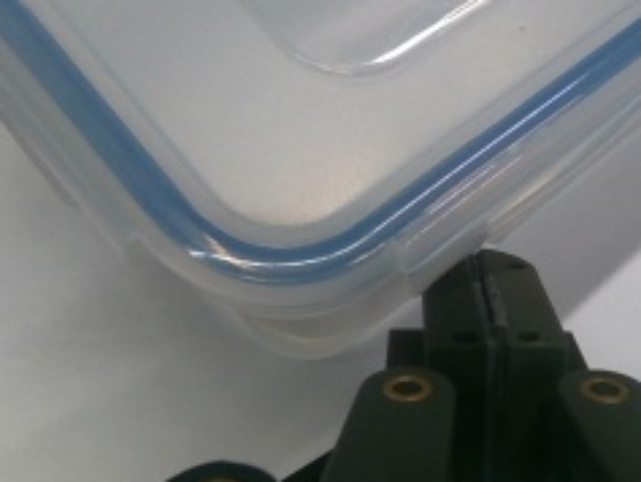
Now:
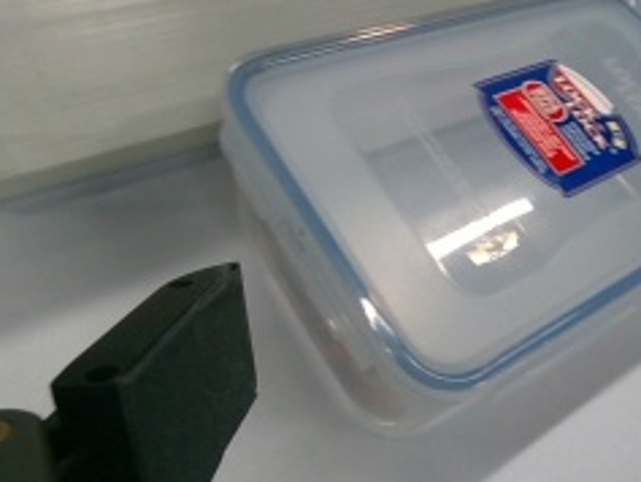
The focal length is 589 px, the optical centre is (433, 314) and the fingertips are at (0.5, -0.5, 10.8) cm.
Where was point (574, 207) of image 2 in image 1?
out of view
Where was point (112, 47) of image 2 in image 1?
out of view
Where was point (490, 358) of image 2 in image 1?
[385, 203]
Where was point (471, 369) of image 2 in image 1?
[342, 232]
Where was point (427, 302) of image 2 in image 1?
[239, 101]
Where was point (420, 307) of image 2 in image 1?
[225, 116]
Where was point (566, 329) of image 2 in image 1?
[553, 115]
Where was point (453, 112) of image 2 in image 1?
out of view
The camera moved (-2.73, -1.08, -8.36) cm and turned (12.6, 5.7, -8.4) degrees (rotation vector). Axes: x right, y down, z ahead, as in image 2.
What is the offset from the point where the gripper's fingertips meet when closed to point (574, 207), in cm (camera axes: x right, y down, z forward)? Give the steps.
Match in image 1: out of view, so can't triangulate
Depth by eye ≈ 18.6 cm
Right of the camera = (x - centre x) · depth / focal length = (574 - 433) · 18.6 / 589 = 4.5 cm
Down from the camera = (y - centre y) · depth / focal length = (207 - 314) · 18.6 / 589 = -3.4 cm
From the fingertips = (right, down, depth) - fingertips = (4.5, -3.4, 18.6) - (0.5, -0.5, 10.8) = (4.0, -2.9, 7.8) cm
Would closing now pinch that exact spot? no
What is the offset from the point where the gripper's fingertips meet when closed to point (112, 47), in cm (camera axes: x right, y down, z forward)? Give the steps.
Match in image 1: out of view, so can't triangulate
Depth by eye ≈ 22.5 cm
Right of the camera ≈ -12.4 cm
Down from the camera ≈ -10.3 cm
From the fingertips = (right, down, depth) - fingertips = (-12.4, -10.3, 22.5) - (0.5, -0.5, 10.8) = (-12.9, -9.8, 11.7) cm
Would closing now pinch that exact spot? no
